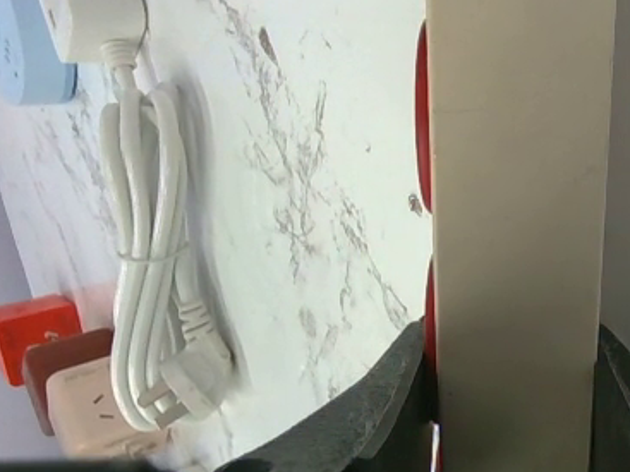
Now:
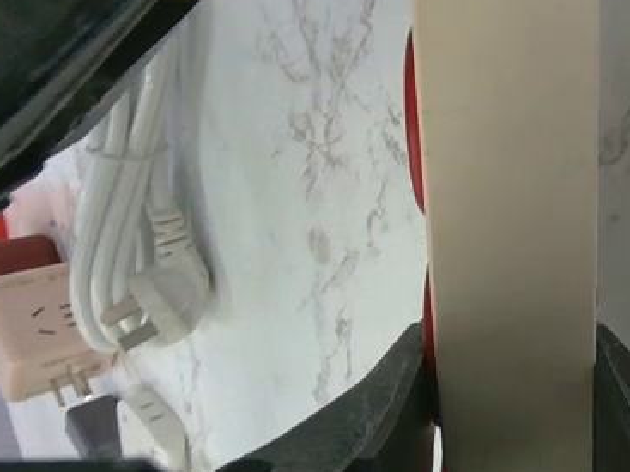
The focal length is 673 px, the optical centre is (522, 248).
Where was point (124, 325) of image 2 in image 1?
[159, 405]
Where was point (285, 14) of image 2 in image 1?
[262, 127]
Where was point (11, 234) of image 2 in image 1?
[83, 328]
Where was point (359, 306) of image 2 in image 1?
[343, 374]
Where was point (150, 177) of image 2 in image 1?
[174, 273]
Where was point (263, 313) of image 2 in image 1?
[274, 386]
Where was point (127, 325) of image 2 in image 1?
[162, 405]
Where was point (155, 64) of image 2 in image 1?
[168, 177]
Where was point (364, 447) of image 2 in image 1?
on the gripper
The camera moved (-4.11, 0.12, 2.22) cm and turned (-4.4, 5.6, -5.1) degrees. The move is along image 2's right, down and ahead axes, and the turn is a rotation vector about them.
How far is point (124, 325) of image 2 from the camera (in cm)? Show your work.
Same point in image 1: (159, 405)
Lens distortion: small
Corrected for the turn = (159, 405) rotated by (4.4, -5.6, 5.1) degrees = (64, 322)
Disparity in x = 64 - 124 = -60 px
Pixels from centre = 64 - 522 = -458 px
Depth = (focal length * move right - pixels from centre * move ahead) / disparity = (673 * (-4.11) - (-458) * 2.22) / (-60) = (-2766.03 - (-1016.76)) / (-60) = -1749.27 / (-60) = 29.2 cm
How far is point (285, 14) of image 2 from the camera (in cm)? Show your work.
Same point in image 1: (262, 127)
Lens distortion: small
Corrected for the turn = (262, 127) rotated by (4.4, -5.6, 5.1) degrees = (193, 39)
Disparity in x = 193 - 285 = -92 px
Pixels from centre = 193 - 522 = -329 px
Depth = (focal length * move right - pixels from centre * move ahead) / disparity = (673 * (-4.11) - (-329) * 2.22) / (-92) = (-2766.03 - (-730.38)) / (-92) = -2035.65 / (-92) = 22.1 cm
